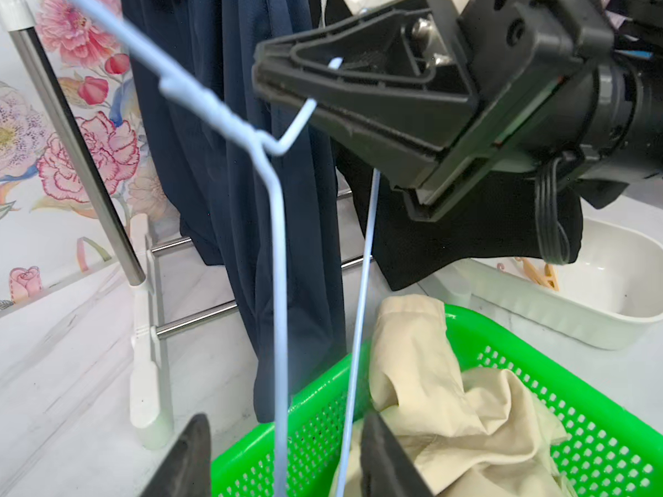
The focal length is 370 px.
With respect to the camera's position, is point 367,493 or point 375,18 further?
point 375,18

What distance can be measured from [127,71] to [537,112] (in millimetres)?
591

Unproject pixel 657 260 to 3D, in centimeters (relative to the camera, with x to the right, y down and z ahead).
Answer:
(38.8, 1.0, 50.4)

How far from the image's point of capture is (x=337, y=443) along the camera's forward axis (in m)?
0.36

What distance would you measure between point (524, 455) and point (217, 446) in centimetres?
27.8

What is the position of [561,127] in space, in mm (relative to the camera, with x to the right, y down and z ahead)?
(90, -46, 159)

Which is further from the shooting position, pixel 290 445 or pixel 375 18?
pixel 290 445

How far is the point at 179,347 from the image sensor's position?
47.0 cm

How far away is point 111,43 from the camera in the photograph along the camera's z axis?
1.627ft

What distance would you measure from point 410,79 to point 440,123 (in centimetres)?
1.8

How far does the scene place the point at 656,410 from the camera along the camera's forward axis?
16.86 inches

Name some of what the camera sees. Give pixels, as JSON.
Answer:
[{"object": "pale blue hanger", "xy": [276, 258]}]

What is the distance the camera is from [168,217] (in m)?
0.68

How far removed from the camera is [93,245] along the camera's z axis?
1.975 ft

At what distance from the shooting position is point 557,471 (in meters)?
0.35

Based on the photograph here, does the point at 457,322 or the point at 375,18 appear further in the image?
the point at 457,322

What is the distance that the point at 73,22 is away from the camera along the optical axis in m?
0.46

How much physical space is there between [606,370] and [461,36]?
0.45 metres
